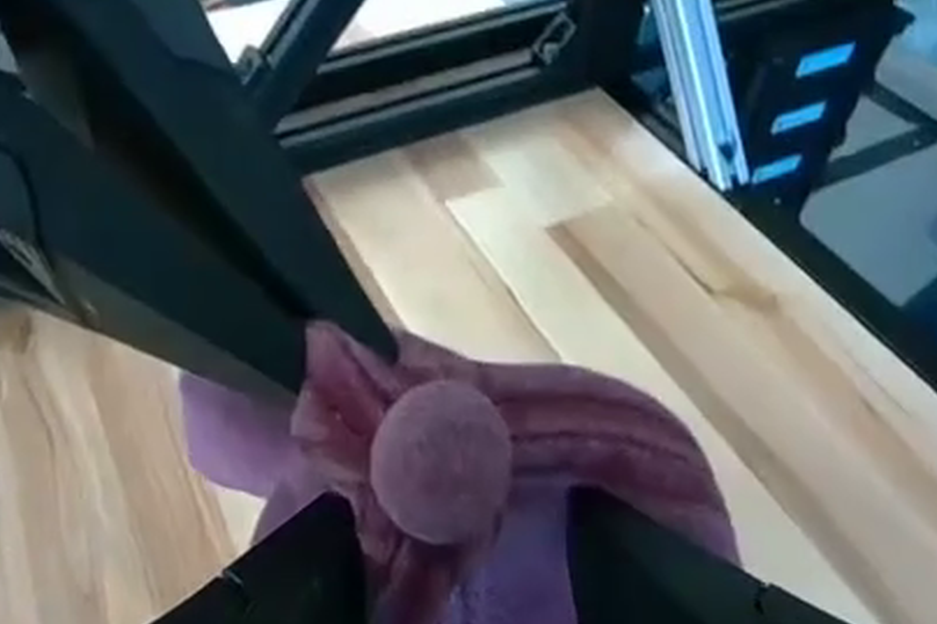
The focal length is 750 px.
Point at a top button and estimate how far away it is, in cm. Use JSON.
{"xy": [439, 444], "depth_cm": 9.1}
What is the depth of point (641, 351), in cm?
33.4
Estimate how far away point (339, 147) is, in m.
0.41
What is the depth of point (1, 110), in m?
0.08
